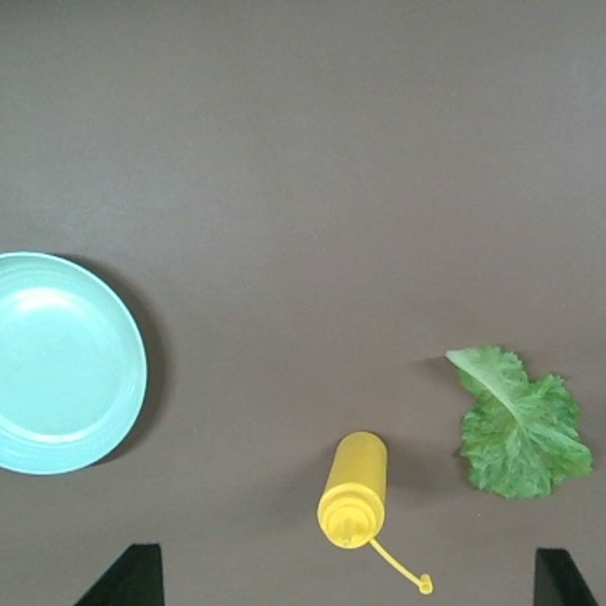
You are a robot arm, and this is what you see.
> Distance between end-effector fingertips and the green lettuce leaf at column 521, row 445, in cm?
~42.8 cm
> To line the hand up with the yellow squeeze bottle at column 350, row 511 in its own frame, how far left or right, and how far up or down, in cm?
left by 1.9 cm; down by 9.6 cm
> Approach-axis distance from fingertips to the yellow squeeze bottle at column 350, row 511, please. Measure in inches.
~10.6 in
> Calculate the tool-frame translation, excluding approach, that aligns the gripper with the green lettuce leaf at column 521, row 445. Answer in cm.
right by 12.7 cm; down by 8.9 cm
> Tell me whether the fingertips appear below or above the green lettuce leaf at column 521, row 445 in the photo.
below
